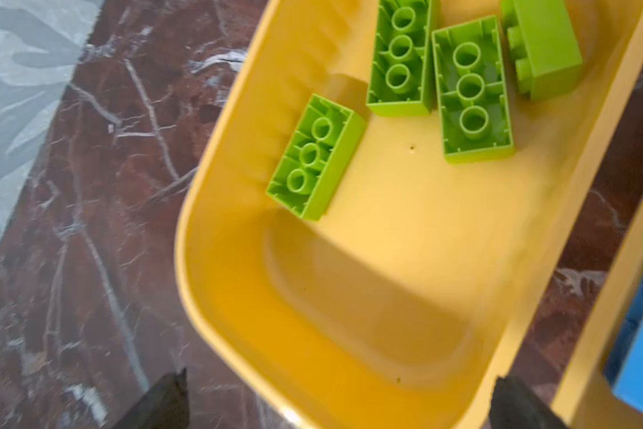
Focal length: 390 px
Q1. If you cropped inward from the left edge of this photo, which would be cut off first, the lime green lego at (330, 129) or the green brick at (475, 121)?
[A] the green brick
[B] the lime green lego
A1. [B] the lime green lego

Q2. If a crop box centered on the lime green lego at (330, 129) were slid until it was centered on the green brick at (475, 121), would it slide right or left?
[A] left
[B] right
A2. [B] right

